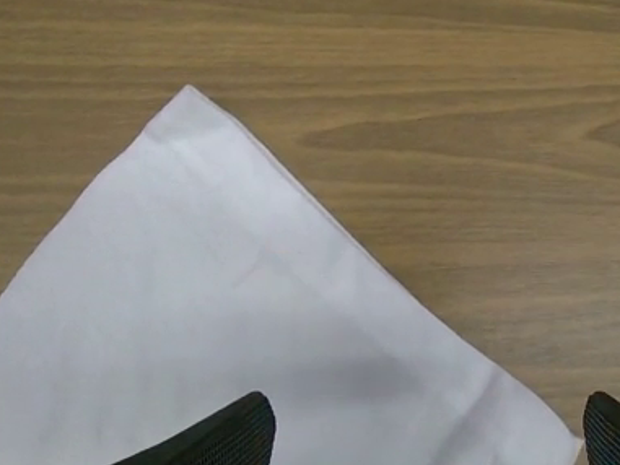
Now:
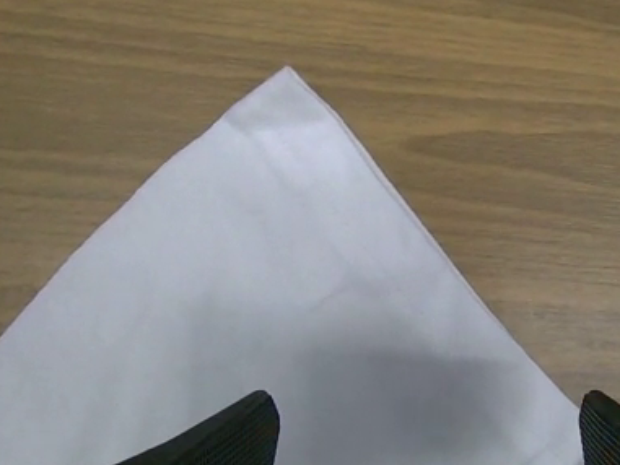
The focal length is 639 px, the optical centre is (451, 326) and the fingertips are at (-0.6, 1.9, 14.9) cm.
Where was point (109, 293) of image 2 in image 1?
[62, 289]
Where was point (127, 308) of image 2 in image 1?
[79, 300]
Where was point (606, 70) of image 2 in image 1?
[466, 60]
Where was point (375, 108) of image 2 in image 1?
[270, 112]
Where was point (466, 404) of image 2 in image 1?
[384, 360]
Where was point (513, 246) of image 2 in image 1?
[402, 216]
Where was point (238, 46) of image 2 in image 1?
[149, 72]
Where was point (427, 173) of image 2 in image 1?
[321, 162]
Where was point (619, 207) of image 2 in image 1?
[490, 174]
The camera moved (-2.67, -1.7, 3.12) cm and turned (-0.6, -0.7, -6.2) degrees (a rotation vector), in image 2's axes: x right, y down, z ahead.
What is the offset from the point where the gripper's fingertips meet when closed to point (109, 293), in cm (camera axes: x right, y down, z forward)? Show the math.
In image 1: (62, 289)
Lens distortion: small
With the camera's turn undone = (62, 289) rotated by (0.6, 0.7, 6.2) degrees = (79, 241)
Parallax in y = 241 − 293 = -52 px
Pixels from centre = 241 − 326 = -85 px
Depth = (focal length × move down − pixels from centre × move ahead) / parallax = (639 × (-1.7) − (-85) × 3.12) / (-52) = (-1086.3 − (-265.2)) / (-52) = -821.1 / (-52) = 15.8 cm
Right of the camera = (x − centre x) × depth / focal length = (109 − 451) × 15.8 / 639 = -8.5 cm
Down from the camera = (y − centre y) × depth / focal length = (293 − 326) × 15.8 / 639 = -0.8 cm
From the fingertips = (right, down, depth) − fingertips = (-8.5, -0.8, 15.8) − (-0.6, 1.9, 14.9) = (-7.9, -2.7, 0.9) cm
Is that point where the fingertips would close? no
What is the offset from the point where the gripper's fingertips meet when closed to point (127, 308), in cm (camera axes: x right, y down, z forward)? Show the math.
In image 1: (79, 300)
Lens distortion: small
With the camera's turn undone = (79, 300) rotated by (0.6, 0.7, 6.2) degrees = (94, 254)
Parallax in y = 254 − 308 = -54 px
Pixels from centre = 254 − 326 = -72 px
Depth = (focal length × move down − pixels from centre × move ahead) / parallax = (639 × (-1.7) − (-72) × 3.12) / (-54) = (-1086.3 − (-224.64)) / (-54) = -861.66 / (-54) = 16.0 cm
Right of the camera = (x − centre x) × depth / focal length = (127 − 451) × 16.0 / 639 = -8.1 cm
Down from the camera = (y − centre y) × depth / focal length = (308 − 326) × 16.0 / 639 = -0.5 cm
From the fingertips = (right, down, depth) − fingertips = (-8.1, -0.5, 16.0) − (-0.6, 1.9, 14.9) = (-7.5, -2.4, 1.1) cm
Is that point where the fingertips would close? no
